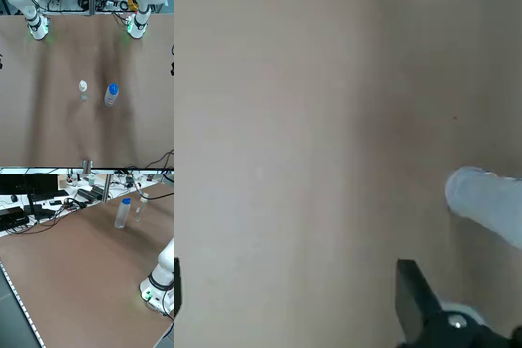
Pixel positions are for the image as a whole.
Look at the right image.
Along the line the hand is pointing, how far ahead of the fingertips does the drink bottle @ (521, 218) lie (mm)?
272
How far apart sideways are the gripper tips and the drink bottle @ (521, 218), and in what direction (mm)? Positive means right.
254
